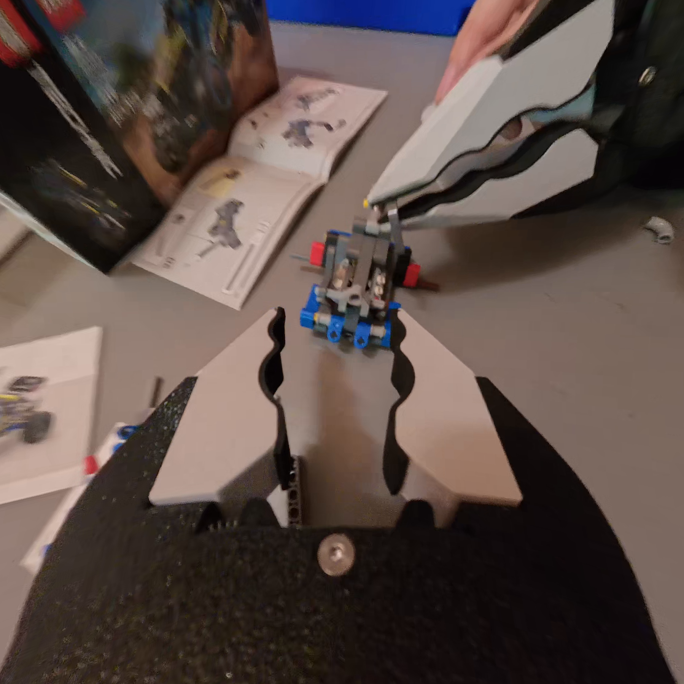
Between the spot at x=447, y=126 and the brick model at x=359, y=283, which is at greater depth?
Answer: brick model at x=359, y=283
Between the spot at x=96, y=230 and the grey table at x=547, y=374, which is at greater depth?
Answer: spot at x=96, y=230
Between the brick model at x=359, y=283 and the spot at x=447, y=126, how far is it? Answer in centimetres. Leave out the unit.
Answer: 8.0
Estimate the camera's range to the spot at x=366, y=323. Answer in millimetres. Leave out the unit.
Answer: 178
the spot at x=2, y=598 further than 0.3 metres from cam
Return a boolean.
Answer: false
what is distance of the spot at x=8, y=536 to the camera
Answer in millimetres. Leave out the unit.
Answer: 165
